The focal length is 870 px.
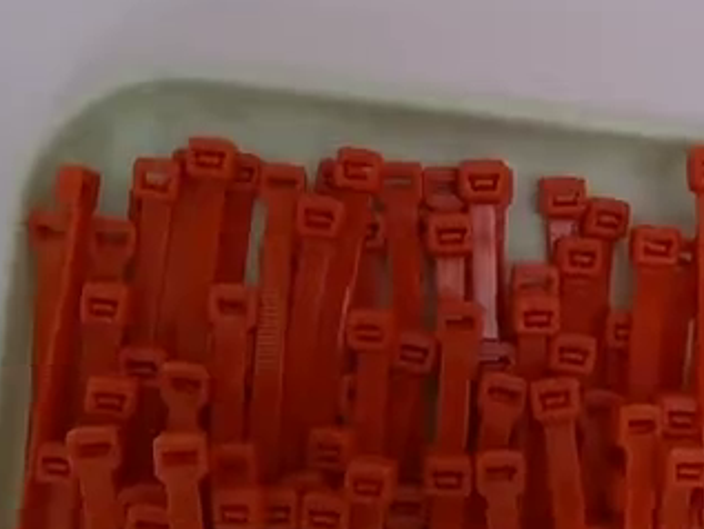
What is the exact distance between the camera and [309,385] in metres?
0.17

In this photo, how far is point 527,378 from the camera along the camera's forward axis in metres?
0.17

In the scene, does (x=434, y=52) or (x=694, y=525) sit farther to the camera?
(x=434, y=52)

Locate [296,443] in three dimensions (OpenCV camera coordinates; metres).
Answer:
(-0.011, 0.036, 0.172)

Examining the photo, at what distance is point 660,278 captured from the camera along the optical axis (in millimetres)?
169

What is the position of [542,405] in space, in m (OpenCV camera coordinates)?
(0.037, 0.027, 0.163)

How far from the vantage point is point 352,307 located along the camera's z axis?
0.17m

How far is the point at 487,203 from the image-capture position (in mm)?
174

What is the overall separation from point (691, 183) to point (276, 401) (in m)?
0.09

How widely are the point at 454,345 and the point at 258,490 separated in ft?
0.15

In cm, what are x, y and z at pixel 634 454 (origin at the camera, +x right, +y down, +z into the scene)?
(5.3, 3.6, 15.8)

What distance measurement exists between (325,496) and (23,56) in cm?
11.0

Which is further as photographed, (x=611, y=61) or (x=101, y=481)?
(x=611, y=61)

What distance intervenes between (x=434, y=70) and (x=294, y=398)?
75 mm

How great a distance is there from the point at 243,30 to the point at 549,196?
2.87 inches

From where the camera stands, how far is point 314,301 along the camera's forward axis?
173 mm

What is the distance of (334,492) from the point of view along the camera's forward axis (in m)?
0.16

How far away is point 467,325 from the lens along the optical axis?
17.0cm

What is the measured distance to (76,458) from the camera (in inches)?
6.43

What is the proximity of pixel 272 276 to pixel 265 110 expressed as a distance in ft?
0.11
